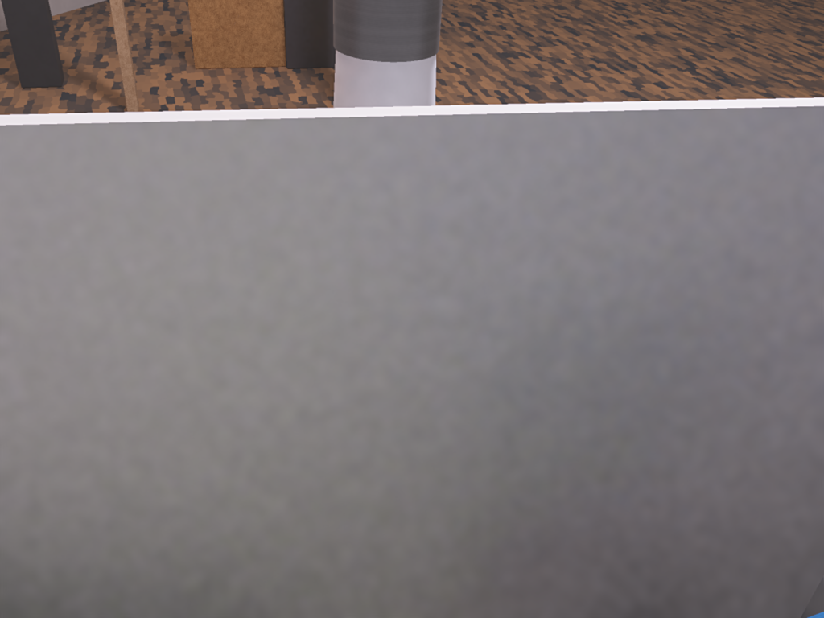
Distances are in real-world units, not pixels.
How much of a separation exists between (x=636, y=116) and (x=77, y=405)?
0.142 metres

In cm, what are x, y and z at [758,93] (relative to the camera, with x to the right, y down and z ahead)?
(132.7, -82.4, 293.6)

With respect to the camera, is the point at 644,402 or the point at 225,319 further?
the point at 644,402

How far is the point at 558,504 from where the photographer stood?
0.771 feet

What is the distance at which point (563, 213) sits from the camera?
0.579 ft

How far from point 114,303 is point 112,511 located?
0.212 feet

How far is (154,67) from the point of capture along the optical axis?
9.257 feet

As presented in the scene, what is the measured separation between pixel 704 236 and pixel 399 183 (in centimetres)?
7.9

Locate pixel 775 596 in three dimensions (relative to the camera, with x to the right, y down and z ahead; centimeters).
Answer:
(13.9, 11.0, 29.4)

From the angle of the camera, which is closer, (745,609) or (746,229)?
(746,229)

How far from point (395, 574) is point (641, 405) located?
9.1cm

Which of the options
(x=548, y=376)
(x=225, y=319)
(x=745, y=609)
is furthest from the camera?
(x=745, y=609)

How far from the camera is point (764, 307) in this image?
8.13 inches

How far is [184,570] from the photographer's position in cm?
21.7

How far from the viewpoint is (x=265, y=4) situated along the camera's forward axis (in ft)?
9.087

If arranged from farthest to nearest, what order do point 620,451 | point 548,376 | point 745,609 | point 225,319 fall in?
point 745,609 > point 620,451 > point 548,376 > point 225,319

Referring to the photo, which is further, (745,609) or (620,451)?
(745,609)

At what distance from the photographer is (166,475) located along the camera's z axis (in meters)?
0.196

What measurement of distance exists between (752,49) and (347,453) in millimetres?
3835

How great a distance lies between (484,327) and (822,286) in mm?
95

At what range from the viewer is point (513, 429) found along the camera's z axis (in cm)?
21.3

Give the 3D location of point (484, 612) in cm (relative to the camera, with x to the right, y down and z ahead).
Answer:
(2.4, 10.3, 25.9)

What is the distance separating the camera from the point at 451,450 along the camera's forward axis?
21.2cm
